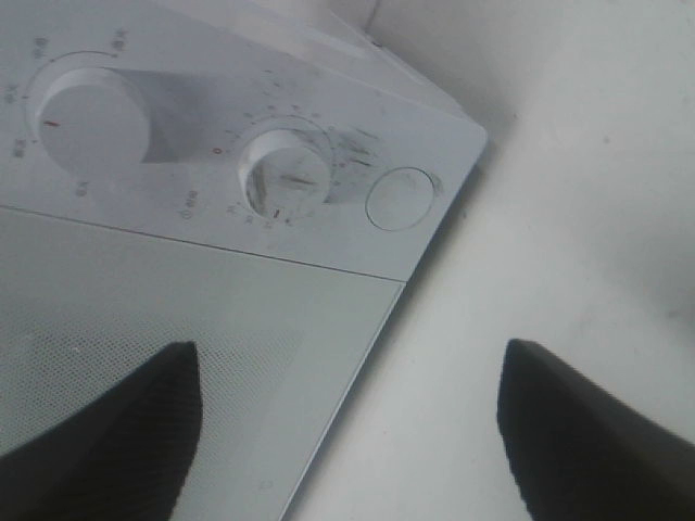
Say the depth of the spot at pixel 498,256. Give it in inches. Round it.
10
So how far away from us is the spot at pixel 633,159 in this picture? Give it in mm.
208
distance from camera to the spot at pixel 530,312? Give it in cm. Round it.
24
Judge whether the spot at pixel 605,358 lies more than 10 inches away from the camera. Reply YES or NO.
NO.
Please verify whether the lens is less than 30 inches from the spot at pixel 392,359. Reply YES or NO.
YES.
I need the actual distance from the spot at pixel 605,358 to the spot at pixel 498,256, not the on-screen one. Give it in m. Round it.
0.07
